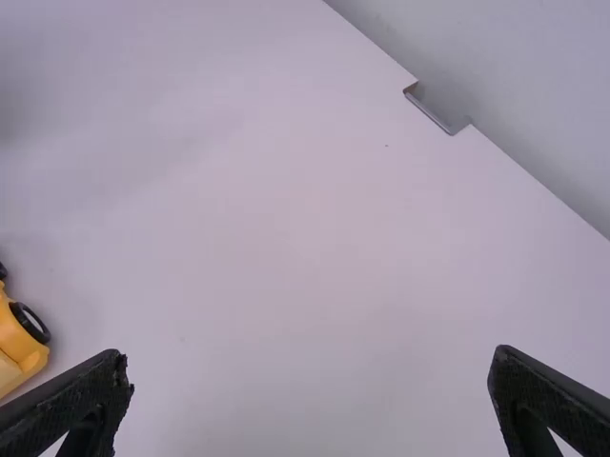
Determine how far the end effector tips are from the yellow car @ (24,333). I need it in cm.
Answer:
Approximately 17.1 cm.
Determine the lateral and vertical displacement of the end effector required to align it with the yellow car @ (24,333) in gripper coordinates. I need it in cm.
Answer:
14.4 cm left, 5.5 cm down.
